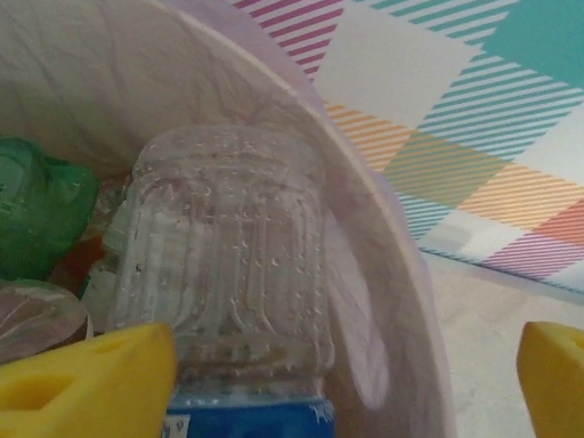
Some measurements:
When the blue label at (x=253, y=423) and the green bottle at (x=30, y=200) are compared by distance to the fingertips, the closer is the blue label.
